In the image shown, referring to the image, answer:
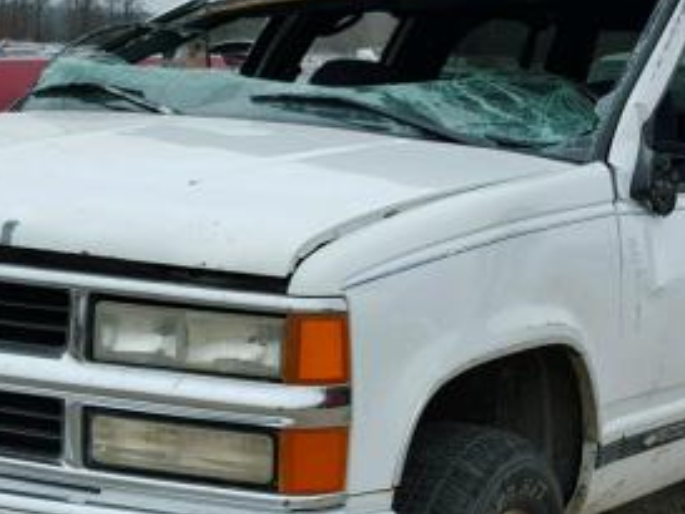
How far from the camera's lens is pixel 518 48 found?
15.4ft

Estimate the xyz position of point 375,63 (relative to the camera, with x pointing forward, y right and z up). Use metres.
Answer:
(4.82, 0.11, 0.65)

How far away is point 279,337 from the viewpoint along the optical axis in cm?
233

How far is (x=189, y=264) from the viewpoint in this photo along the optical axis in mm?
2344

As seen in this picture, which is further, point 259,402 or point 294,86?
point 294,86

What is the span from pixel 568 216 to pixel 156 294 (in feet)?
3.48

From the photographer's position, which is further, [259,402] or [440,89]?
[440,89]

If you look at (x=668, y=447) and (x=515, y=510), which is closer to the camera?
(x=515, y=510)

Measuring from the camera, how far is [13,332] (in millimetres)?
2487

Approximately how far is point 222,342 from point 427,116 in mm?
1360

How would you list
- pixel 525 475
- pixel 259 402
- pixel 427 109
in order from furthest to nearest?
pixel 427 109, pixel 525 475, pixel 259 402

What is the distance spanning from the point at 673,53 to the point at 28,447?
1.99 meters

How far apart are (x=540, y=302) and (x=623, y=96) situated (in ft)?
2.50

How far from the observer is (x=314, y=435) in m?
2.33

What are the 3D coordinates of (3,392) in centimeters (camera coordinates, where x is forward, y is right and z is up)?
(245, -59, -24)

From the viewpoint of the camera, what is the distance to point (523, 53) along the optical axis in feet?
15.3

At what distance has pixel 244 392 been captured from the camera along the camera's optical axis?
7.64 feet

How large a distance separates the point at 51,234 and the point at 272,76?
266 centimetres

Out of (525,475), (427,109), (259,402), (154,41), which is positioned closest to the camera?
(259,402)

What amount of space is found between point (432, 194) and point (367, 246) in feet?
1.06

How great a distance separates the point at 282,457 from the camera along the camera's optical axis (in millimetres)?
2324

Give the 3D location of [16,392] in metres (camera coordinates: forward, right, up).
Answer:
(2.44, -0.56, -0.23)

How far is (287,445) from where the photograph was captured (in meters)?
2.32
